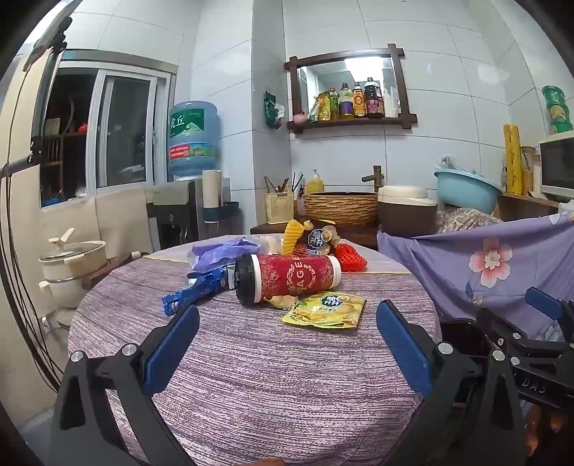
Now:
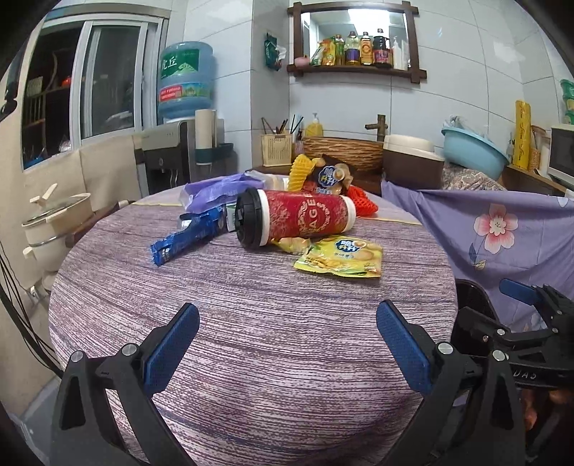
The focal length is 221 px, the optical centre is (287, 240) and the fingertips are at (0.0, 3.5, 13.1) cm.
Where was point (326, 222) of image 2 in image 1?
[312, 281]
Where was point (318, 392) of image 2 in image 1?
[289, 418]
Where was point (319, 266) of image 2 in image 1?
[303, 319]
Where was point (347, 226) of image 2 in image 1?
[333, 283]
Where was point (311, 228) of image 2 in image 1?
[299, 287]
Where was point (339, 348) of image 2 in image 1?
[312, 386]
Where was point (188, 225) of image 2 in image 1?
[194, 283]
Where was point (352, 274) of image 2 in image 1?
[330, 325]
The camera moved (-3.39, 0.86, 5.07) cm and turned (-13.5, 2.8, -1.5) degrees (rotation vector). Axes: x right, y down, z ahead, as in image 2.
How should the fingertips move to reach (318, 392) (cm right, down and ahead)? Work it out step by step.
Same point in image 1: (289, 418)
Lens distortion: too large to triangulate
Depth ≈ 13.8 cm
Right of the camera ≈ 2.3 cm
Down from the camera ≈ 11.6 cm
From the fingertips = (right, down, depth) − fingertips = (2.3, 11.6, 13.8) − (0.0, 3.5, 13.1) = (2.3, 8.1, 0.7) cm
If I closed now, would that point be between the fingertips? no
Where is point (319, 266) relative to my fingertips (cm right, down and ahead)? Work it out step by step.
Same point in image 1: (303, 319)
Lens distortion: small
Without the rotation = (303, 319) rotated by (13.5, -2.8, 1.5) degrees = (290, 264)
Parallax in x = 290 − 319 = -29 px
Pixels from centre = 290 − 287 = 3 px
Depth = (focal length × move right − pixels from centre × move ahead) ÷ parallax = (221 × (-3.39) − 3 × 5.07) ÷ (-29) = (-749.19 − 15.21) ÷ (-29) = -764.4 ÷ (-29) = 26.4 cm
Right of the camera = (x − centre x) × depth ÷ focal length = (319 − 287) × 26.4 ÷ 221 = 3.8 cm
Down from the camera = (y − centre y) × depth ÷ focal length = (266 − 240) × 26.4 ÷ 221 = 3.1 cm
From the fingertips = (right, down, depth) − fingertips = (3.8, 3.1, 26.4) − (0.0, 3.5, 13.1) = (3.8, -0.4, 13.3) cm
If I closed now, would that point be between the fingertips? no
